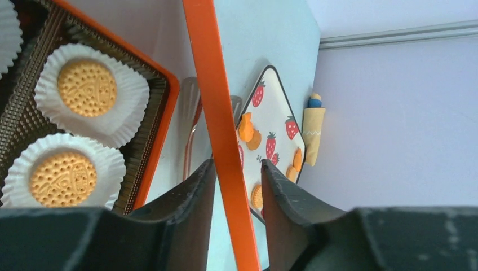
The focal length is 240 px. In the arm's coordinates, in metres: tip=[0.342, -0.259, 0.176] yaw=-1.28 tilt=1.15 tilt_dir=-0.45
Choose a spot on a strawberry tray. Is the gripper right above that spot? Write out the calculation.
Strawberry tray: at (268, 105)
Going straight down, the gripper lands at: (107, 143)
Offset right in the image ≈ 0.349 m
Offset up in the image ≈ 0.029 m
Image right, in the arm's axes = (cos(yaw), sin(yaw)) = (cos(-1.28), sin(-1.28)) = (0.287, -0.958)
Image up, in the arm's axes = (-sin(yaw), cos(yaw)) = (0.958, 0.287)
Move = offset right × image right + offset up × image up = 0.349 × (0.287, -0.958) + 0.029 × (0.958, 0.287) = (0.128, -0.326) m
New position = tip + move = (0.342, -0.259) + (0.128, -0.326) = (0.470, -0.585) m
Length of the move = √(0.128² + (-0.326)²) = 0.350 m
Lined up (within 0.02 m)? 0.350 ≥ 0.02, so no
